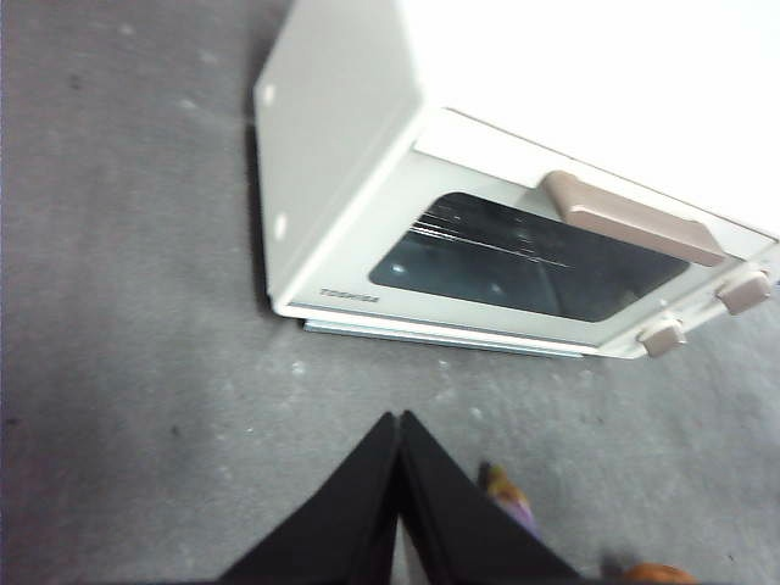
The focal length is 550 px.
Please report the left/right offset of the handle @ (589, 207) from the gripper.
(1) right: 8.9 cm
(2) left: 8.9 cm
1
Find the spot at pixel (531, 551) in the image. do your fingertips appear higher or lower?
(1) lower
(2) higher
2
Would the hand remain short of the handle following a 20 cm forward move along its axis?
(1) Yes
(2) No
2
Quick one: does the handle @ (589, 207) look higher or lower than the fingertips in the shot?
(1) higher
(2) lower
1
